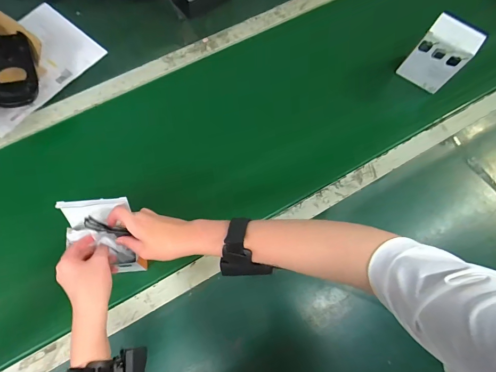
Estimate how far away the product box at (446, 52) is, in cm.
63.9
